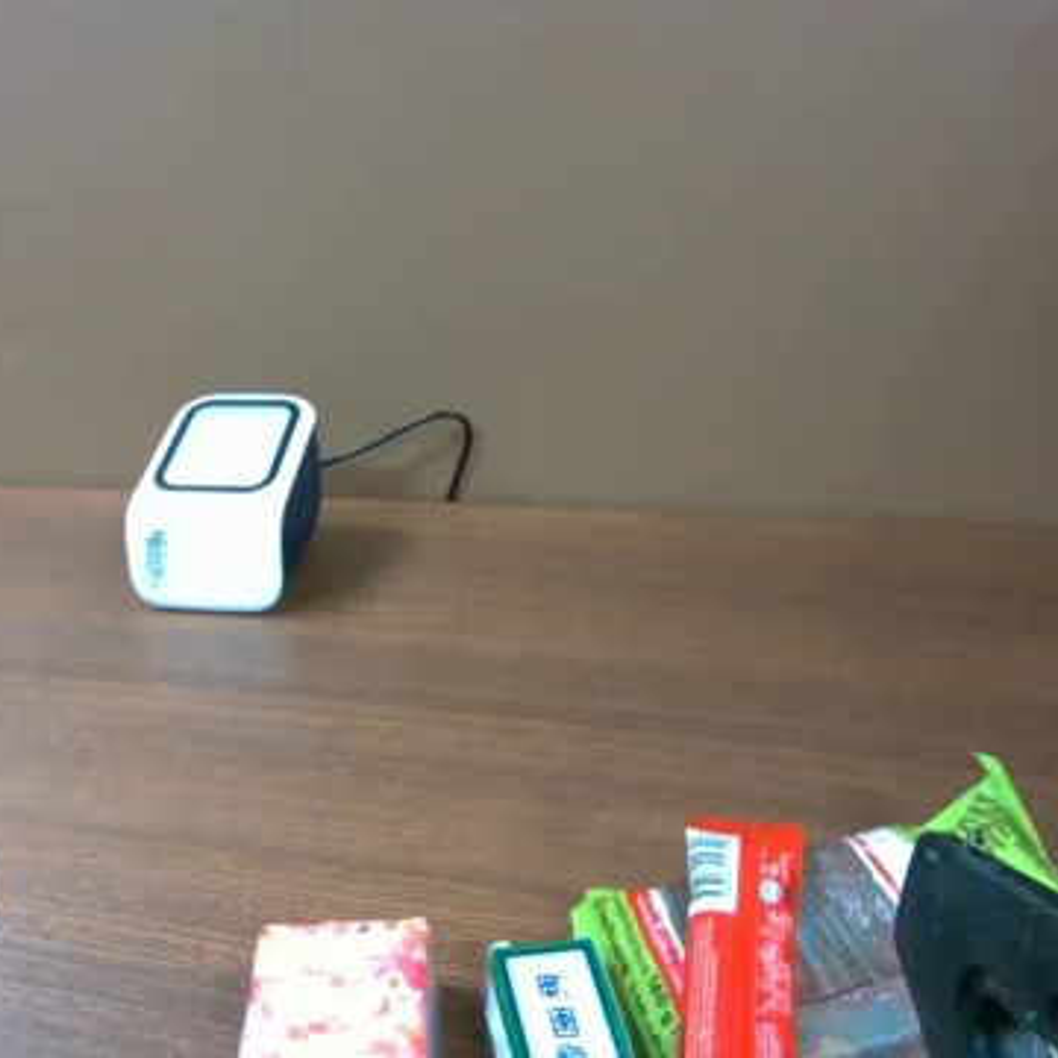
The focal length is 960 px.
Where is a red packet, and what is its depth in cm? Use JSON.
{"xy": [739, 853], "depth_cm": 27.4}
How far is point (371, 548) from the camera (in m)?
0.59
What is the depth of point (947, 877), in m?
0.09
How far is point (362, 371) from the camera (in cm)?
62.5
